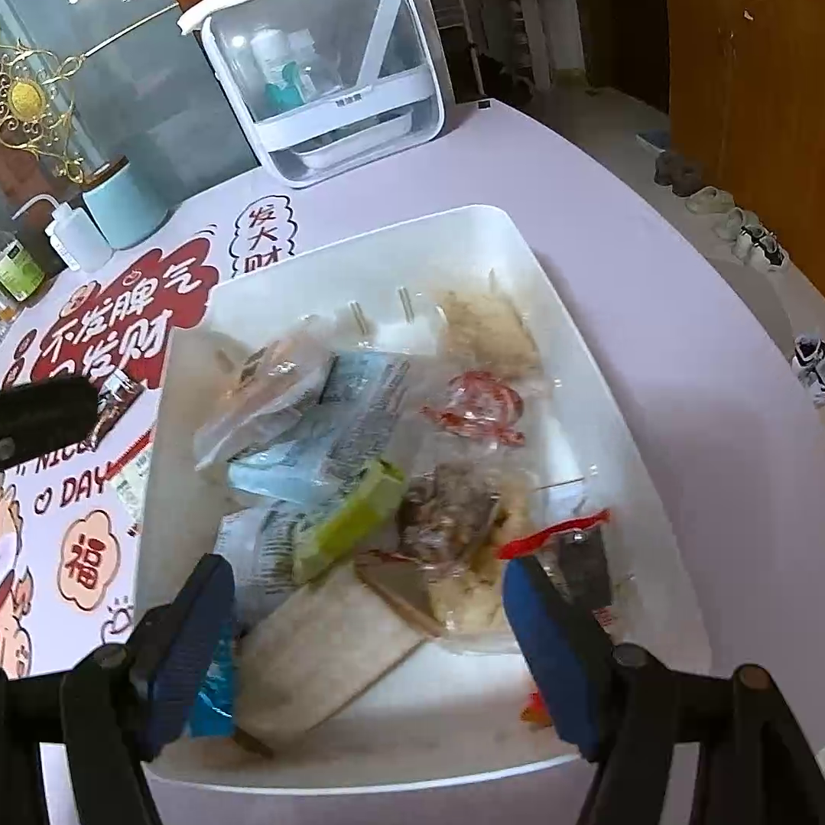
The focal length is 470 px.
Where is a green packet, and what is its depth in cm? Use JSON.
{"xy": [368, 498], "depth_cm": 20.5}
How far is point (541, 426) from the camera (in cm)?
28.6
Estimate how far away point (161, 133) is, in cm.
60.9
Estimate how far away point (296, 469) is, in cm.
25.7
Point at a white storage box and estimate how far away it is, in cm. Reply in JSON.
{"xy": [317, 50], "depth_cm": 41.8}
